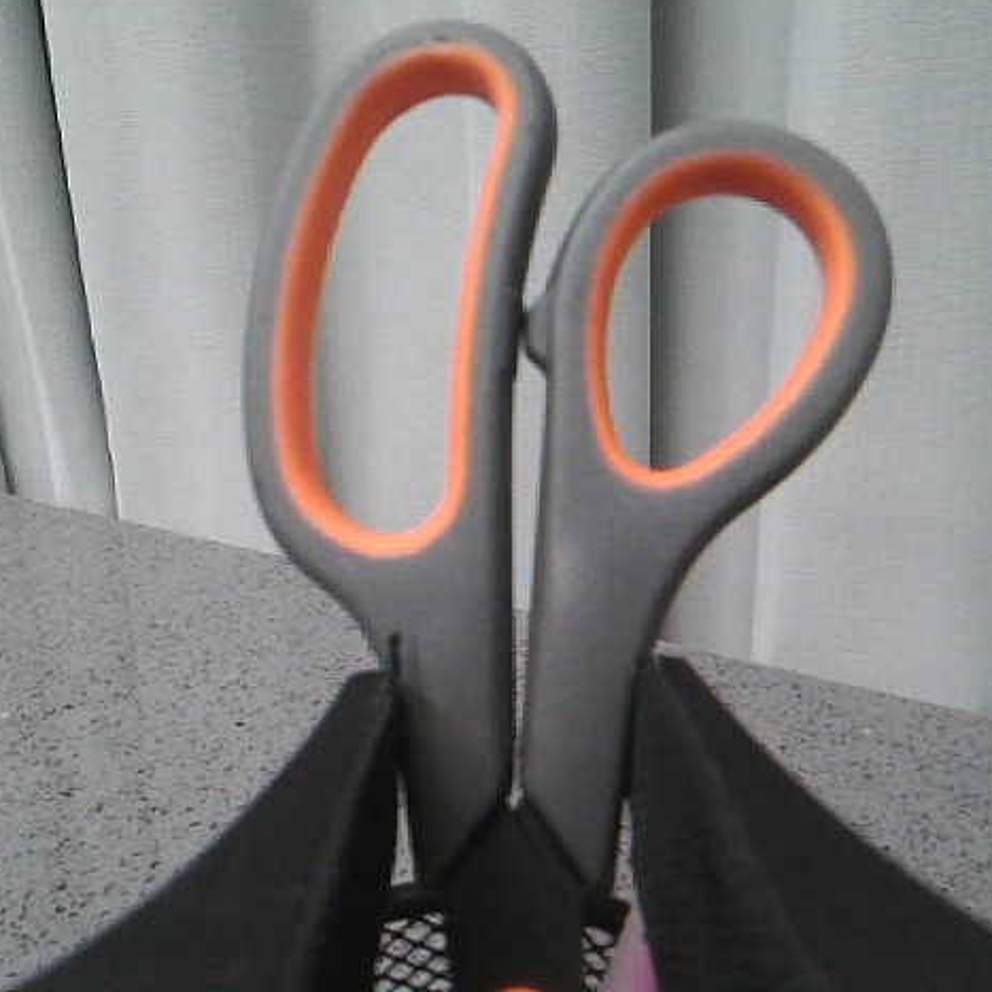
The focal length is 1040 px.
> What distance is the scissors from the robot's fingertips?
1.1 cm.
